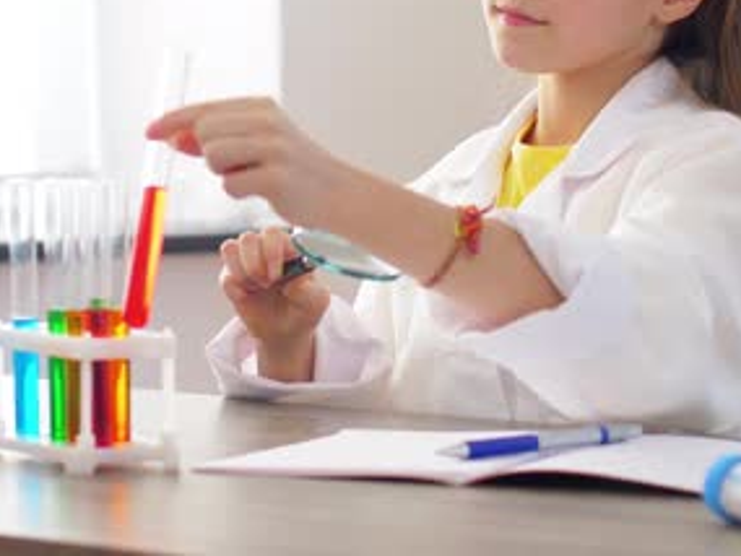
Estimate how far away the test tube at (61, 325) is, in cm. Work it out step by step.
Opposite edges: (64, 180), (62, 444)
Actual span ~ 14.3 cm
Span in the image = sqrt((64 - 62)**2 + (444 - 180)**2) = 264 px
Focal length ~ 3530 px
Depth = focal length * actual span / span in the image = 3530 * 14.3 / 264 = 191.2 cm
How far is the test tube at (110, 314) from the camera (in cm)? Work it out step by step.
Opposite edges: (107, 183), (112, 448)
Actual span ~ 14.4 cm
Span in the image = sqrt((112 - 107)**2 + (448 - 183)**2) = 265 px
Depth = focal length * actual span / span in the image = 3530 * 14.4 / 265 = 191.8 cm
